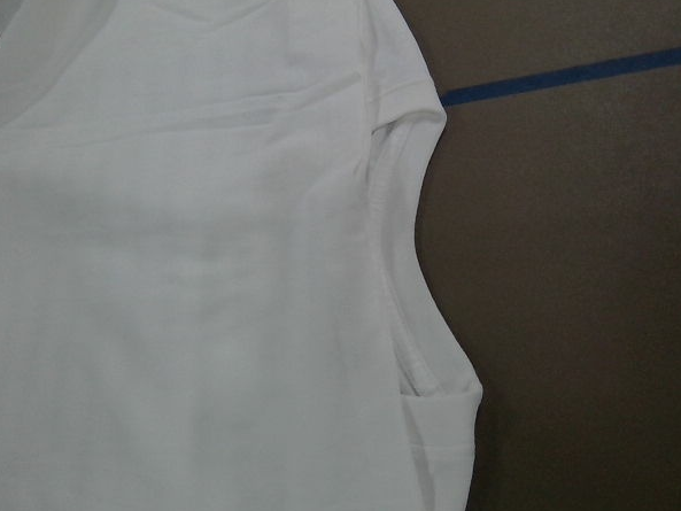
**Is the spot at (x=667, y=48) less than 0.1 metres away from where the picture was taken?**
No.

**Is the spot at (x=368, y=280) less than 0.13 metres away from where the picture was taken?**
No.

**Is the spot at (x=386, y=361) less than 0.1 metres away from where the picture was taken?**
No.

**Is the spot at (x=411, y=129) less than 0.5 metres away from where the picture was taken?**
Yes.

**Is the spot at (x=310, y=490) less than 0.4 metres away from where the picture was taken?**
Yes.

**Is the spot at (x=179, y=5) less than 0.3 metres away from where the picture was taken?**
No.

